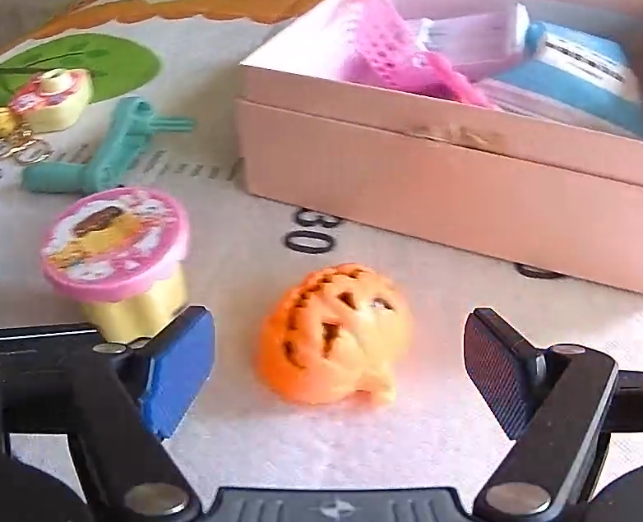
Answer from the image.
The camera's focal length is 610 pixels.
How far does the camera sit from the surface at (174, 27)?
Answer: about 460 mm
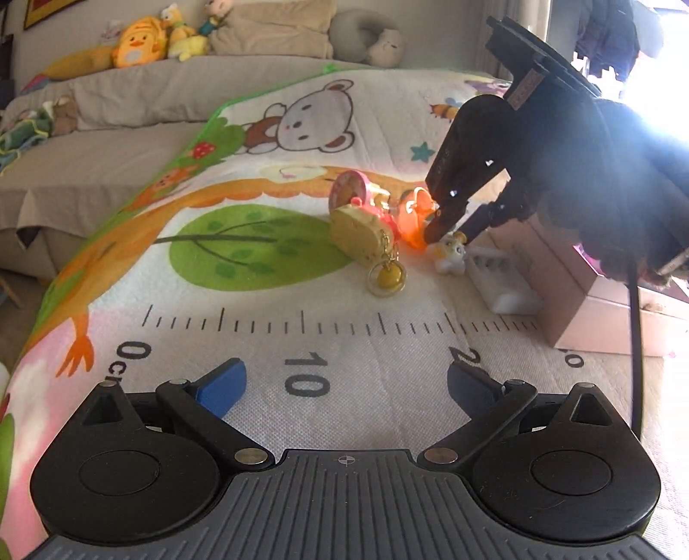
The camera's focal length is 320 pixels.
How far does the camera sit from the surface at (236, 141)?
Answer: about 633 mm
